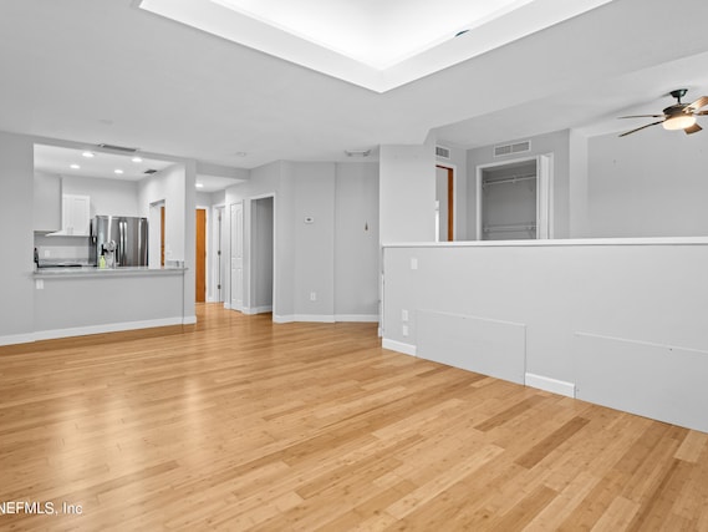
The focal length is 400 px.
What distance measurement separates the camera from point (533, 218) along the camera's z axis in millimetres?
8045

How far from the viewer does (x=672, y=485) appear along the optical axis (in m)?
2.05

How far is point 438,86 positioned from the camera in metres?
3.68

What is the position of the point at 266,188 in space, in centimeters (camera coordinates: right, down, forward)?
(-156, -138, 711)

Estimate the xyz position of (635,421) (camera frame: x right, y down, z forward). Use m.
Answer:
(1.94, 1.07, 2.82)

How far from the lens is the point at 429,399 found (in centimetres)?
321

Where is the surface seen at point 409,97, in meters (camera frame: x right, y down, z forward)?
(0.55, -1.65, 3.95)

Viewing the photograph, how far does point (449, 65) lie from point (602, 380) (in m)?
2.73

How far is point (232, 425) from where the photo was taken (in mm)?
2670

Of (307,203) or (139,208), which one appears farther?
(139,208)

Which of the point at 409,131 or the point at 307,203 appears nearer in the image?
the point at 409,131

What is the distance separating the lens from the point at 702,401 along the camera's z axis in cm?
267

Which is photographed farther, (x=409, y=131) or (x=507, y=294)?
(x=409, y=131)

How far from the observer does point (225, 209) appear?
27.6ft

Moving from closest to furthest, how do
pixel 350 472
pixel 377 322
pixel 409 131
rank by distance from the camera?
pixel 350 472
pixel 409 131
pixel 377 322

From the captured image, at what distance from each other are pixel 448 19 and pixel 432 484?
331 cm

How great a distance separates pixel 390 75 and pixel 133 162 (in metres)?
4.96

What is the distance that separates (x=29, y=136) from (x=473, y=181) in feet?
21.3

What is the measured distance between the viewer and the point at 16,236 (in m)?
4.96

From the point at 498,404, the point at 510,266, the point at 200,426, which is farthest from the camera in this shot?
the point at 510,266

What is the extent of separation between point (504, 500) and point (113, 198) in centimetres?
879

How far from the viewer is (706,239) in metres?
2.67

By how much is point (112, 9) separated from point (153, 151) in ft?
12.9
